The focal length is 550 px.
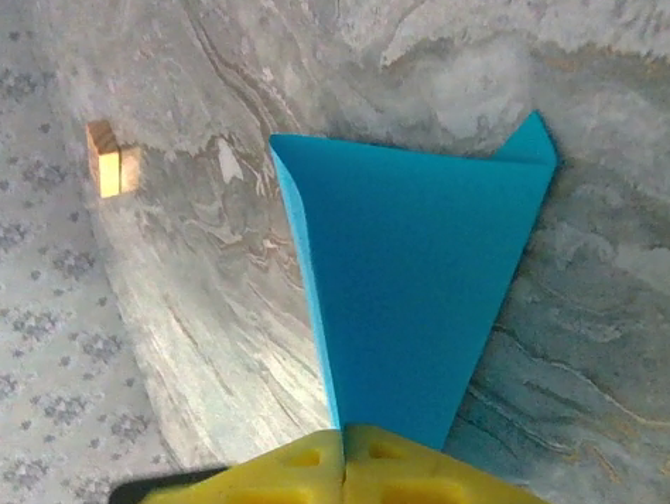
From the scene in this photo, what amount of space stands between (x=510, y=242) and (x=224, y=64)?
0.129 metres

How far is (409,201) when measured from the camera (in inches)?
4.02

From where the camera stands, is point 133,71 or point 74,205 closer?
point 133,71

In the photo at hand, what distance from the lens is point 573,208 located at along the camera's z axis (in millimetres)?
89

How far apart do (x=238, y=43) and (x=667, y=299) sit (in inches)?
5.67

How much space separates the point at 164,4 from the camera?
0.220 metres

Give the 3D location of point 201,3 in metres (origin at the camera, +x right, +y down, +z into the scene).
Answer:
(-0.046, -0.086, 0.190)

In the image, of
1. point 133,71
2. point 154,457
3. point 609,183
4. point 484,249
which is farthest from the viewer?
point 154,457

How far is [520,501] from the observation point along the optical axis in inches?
2.60

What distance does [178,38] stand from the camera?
21.8 cm

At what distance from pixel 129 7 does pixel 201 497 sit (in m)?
0.257

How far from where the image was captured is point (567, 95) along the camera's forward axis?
0.275 feet

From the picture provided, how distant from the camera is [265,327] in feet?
0.782

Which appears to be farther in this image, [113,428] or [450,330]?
[113,428]

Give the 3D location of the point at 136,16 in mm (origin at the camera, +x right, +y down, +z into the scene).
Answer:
(-94, -111, 259)

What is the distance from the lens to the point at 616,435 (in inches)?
3.78

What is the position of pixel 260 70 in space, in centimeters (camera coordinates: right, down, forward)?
(-2.3, -5.5, 16.7)

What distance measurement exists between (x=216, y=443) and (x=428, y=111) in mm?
370

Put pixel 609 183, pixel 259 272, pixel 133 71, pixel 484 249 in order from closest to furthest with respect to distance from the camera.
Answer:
pixel 609 183 < pixel 484 249 < pixel 259 272 < pixel 133 71

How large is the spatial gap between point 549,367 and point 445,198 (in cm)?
3.8

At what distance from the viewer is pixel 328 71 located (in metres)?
0.136

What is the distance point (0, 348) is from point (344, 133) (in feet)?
2.200

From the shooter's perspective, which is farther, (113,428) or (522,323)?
(113,428)
